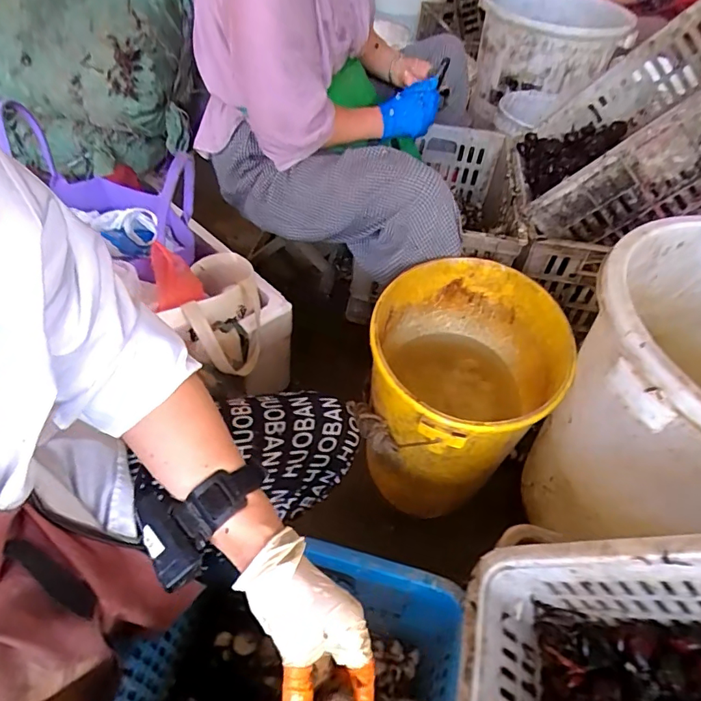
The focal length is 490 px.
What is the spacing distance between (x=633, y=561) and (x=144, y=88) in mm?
1599

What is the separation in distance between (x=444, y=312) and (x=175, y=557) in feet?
2.204

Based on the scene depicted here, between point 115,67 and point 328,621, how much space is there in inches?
62.90

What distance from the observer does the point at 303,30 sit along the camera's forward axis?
2.762 ft

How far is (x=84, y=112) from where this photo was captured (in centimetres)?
148.3

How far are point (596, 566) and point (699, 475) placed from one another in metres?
0.193

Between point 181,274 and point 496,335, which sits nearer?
point 181,274

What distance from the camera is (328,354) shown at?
1.268 m

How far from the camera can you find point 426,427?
0.628 meters

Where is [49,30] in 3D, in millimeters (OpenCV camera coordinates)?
(-888, -943, 1440)

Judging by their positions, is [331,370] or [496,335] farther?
[331,370]

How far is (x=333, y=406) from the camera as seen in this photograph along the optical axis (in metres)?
0.575

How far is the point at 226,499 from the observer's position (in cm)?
36.6

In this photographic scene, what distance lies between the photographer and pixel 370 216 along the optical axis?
84.9 centimetres

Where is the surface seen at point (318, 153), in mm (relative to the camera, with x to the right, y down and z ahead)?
(-57, -357, 883)

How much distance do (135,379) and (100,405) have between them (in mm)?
36

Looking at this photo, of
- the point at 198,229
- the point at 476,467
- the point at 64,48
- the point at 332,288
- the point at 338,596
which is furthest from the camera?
the point at 64,48

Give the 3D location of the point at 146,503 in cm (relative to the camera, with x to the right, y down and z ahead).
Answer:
(-15.8, 11.8, 37.7)

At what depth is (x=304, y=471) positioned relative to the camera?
53.8 cm

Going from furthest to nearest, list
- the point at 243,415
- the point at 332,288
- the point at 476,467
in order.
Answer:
1. the point at 332,288
2. the point at 476,467
3. the point at 243,415

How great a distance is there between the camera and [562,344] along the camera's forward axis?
2.435ft

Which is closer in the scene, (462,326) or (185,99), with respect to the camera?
(462,326)

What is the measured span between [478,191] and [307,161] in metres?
0.585
